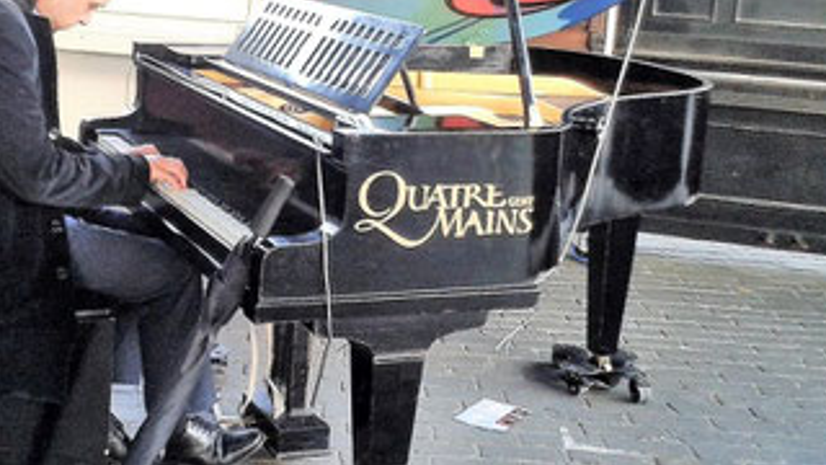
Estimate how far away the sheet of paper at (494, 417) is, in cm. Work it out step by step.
Opposite edges: (455, 419), (525, 410)
True size: about 20.6 cm
Size in pixels = sqrt((525 - 455)^2 + (419 - 410)^2) = 71 px
Focal length: about 1280 px
Distance = focal length * true size / size in pixels = 1280 * 20.6 / 71 = 371.4 cm
